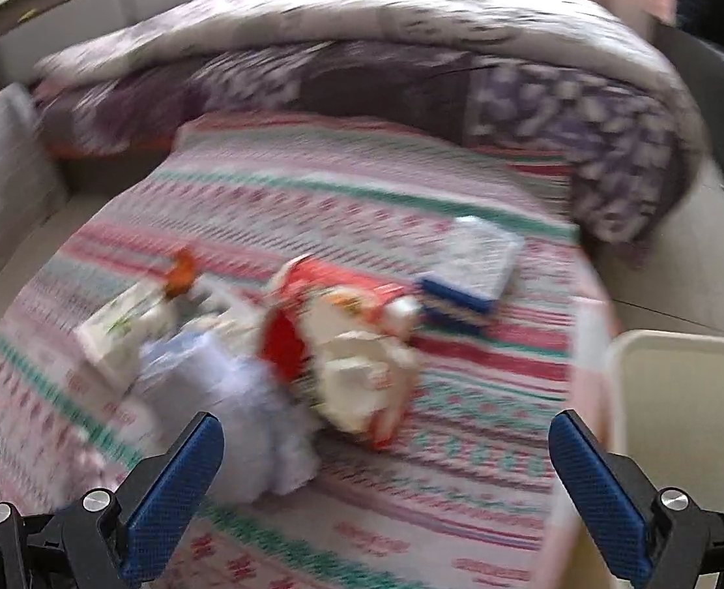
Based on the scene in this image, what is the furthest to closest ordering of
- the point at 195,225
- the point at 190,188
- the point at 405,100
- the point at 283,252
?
the point at 405,100 > the point at 190,188 > the point at 195,225 > the point at 283,252

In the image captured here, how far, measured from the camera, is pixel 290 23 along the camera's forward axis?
59.3 centimetres

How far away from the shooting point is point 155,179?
497mm

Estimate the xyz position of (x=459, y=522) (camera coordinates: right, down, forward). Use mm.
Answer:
(53, 127, 194)

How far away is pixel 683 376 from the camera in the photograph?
0.829ft

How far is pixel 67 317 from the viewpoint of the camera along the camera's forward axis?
34.5 cm

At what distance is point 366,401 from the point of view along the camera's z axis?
0.661ft

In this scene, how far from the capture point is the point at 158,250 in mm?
393

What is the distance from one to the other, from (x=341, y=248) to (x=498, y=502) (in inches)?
9.58

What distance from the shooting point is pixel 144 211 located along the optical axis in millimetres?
450

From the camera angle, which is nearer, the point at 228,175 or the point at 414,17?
the point at 228,175

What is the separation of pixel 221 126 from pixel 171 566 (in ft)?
2.01

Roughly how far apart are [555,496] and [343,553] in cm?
12.6

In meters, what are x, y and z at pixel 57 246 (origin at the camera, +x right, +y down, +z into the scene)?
(-0.947, -0.153, 0.975)

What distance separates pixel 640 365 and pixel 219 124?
663 millimetres

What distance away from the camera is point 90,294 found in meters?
0.36

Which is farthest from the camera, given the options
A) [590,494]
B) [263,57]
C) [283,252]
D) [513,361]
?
[263,57]

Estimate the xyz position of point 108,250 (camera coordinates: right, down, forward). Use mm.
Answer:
(-304, -54, 411)

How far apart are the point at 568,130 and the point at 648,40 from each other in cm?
213.6

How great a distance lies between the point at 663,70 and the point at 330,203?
52.1 cm

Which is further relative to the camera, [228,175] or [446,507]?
[228,175]

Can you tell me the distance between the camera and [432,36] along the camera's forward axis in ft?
1.65

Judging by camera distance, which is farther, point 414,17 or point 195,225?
point 414,17
